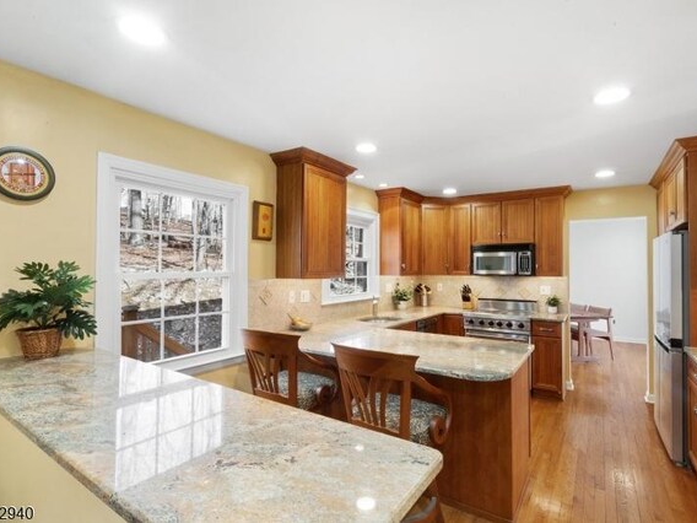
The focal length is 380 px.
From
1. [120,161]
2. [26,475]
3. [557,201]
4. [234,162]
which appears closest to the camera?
[26,475]

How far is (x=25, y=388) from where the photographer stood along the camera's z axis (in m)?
1.48

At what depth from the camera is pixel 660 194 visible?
3.72 m

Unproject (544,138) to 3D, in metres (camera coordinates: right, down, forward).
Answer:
(1.44, -0.91, 2.75)

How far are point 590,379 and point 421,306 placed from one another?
2.34m

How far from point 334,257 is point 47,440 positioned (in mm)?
2549

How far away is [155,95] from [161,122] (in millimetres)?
317

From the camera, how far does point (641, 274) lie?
694cm

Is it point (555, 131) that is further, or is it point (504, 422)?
point (555, 131)

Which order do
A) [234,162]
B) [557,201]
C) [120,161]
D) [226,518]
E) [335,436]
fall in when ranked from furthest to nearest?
[557,201] > [234,162] > [120,161] > [335,436] > [226,518]

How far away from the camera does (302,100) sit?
2.21m

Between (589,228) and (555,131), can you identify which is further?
(589,228)

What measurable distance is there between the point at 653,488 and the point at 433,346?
1.71m

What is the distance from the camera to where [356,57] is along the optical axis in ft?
5.73

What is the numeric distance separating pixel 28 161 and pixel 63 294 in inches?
27.5

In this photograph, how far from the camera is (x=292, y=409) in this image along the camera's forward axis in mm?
1295

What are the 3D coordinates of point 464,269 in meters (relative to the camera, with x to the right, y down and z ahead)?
(1.56, 0.11, 5.06)

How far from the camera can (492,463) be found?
208cm

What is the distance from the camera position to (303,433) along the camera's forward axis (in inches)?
43.1

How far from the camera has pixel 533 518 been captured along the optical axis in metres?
2.11

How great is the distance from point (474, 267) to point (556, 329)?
4.13 feet

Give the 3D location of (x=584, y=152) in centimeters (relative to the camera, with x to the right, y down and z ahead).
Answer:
(195, -90, 308)
